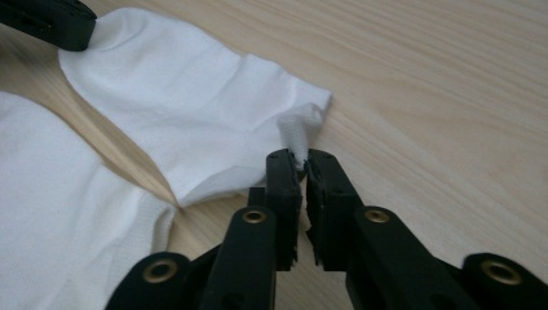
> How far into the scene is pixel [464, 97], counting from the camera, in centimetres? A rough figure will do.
Roughly 15 cm.
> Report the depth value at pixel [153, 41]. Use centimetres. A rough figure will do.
Roughly 17 cm.
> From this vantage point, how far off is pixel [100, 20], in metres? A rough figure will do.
Roughly 0.17 m.
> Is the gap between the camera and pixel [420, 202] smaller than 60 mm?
No.
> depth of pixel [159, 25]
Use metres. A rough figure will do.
Roughly 0.18 m.
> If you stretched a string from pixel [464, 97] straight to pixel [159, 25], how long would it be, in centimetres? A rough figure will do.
Roughly 18 cm.
